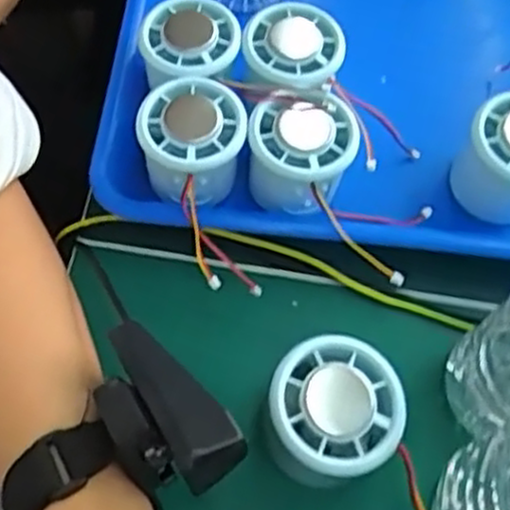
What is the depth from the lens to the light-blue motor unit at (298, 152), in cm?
40.4
